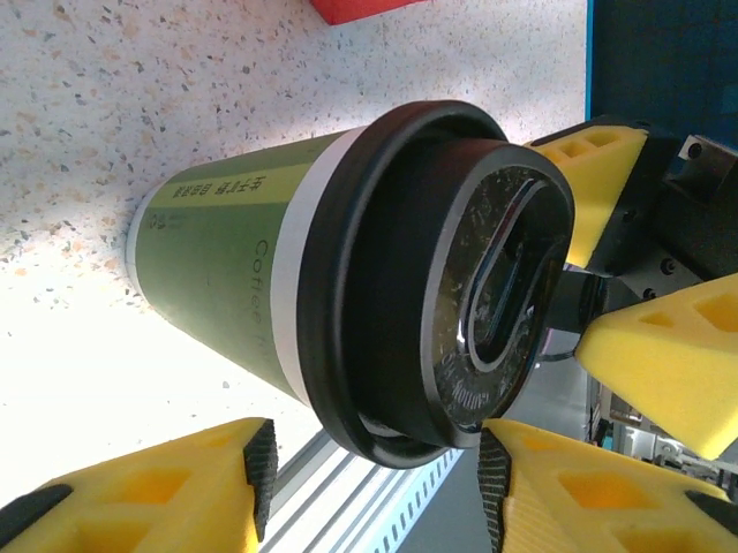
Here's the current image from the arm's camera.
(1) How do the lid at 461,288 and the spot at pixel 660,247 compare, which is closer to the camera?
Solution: The lid at 461,288
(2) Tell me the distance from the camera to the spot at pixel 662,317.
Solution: 106 millimeters
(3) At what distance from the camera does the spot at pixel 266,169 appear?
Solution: 106 millimeters
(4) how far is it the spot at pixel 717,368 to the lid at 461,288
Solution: 62 millimeters
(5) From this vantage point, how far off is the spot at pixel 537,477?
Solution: 66 millimeters
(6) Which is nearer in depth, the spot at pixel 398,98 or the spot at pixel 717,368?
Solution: The spot at pixel 717,368
